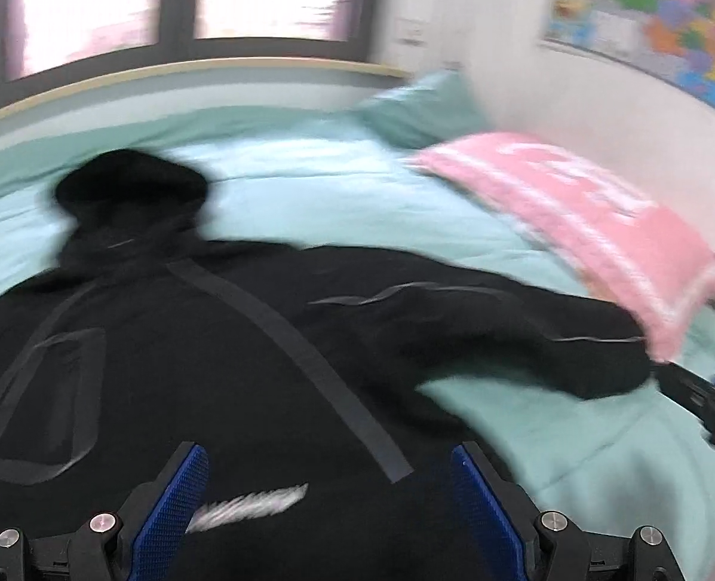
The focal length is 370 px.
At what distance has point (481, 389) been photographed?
323mm

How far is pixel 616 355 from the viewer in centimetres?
37.0

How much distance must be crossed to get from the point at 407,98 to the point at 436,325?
2.487ft

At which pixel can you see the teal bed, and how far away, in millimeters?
(279, 175), 686 millimeters

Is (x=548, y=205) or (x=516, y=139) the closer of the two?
(x=548, y=205)

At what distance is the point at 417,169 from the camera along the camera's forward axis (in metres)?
0.816

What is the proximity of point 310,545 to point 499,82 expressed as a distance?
118.9 cm

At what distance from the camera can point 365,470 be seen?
0.232m

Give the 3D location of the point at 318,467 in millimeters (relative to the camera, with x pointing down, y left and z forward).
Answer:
(119, 26, 229)

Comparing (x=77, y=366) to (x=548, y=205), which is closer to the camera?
(x=77, y=366)

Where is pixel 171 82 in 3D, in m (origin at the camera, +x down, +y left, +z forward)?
(-0.553, 0.458, 0.757)

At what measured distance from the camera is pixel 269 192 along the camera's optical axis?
24.25 inches

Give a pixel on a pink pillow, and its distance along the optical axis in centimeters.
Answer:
(578,217), 55.1 centimeters

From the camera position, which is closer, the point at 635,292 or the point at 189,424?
the point at 189,424

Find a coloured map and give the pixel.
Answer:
[698,20]

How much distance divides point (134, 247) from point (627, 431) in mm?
608

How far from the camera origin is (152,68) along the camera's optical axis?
0.706 meters

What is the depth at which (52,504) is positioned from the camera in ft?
0.511

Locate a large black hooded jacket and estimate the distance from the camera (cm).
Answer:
(196,355), 29.6 cm

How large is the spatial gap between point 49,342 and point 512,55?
126.3 centimetres

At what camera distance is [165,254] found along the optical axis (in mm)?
405

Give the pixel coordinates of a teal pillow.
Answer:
(416, 104)
